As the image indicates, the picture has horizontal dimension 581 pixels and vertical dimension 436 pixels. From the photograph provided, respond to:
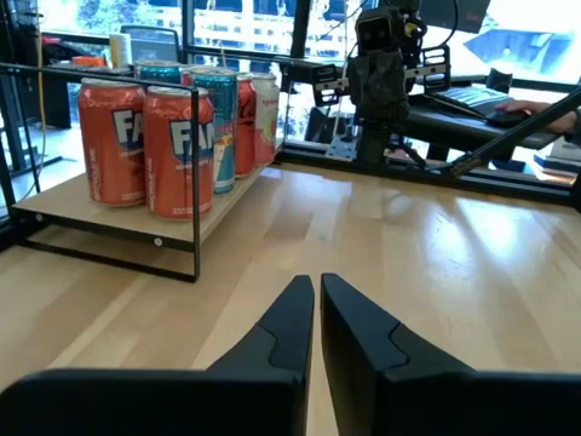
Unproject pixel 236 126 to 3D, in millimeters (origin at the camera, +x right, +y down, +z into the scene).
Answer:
(-65, -110, 470)

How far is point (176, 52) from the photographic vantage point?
287.8 cm

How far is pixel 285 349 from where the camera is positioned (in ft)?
0.209

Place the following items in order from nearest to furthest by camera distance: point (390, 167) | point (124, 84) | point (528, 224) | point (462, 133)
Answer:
point (124, 84), point (528, 224), point (390, 167), point (462, 133)

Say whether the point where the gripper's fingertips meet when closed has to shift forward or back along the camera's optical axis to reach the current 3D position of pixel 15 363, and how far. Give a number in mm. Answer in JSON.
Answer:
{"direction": "forward", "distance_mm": 152}

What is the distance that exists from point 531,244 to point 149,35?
2999mm

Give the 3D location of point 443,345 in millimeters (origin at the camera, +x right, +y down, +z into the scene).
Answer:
(129, 108, 333)

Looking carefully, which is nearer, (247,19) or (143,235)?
(143,235)

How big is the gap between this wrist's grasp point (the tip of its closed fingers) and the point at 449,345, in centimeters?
27.3

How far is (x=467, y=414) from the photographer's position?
38mm

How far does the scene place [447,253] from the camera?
0.480m

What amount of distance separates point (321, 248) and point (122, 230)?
21.7cm

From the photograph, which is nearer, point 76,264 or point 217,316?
point 217,316

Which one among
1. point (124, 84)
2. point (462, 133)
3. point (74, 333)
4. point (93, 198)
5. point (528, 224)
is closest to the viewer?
point (74, 333)

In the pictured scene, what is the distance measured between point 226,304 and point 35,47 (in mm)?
2473

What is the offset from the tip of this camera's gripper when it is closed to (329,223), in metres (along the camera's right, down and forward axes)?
(0.046, -0.013, 0.411)

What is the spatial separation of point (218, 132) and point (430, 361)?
1.254 feet

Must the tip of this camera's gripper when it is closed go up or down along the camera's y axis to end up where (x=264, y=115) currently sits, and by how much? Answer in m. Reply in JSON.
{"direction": "up", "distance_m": 0.154}

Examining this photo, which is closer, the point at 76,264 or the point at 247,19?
the point at 76,264

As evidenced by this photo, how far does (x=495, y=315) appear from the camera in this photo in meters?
0.379

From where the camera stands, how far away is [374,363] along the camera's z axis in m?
0.062

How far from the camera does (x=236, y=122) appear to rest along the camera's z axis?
0.469m

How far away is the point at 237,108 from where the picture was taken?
0.426m

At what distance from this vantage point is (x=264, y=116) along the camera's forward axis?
1.681 ft

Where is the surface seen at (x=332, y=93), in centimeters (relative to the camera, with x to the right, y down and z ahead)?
(6.0, -18.1, 57.5)

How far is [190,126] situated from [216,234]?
7.05 inches
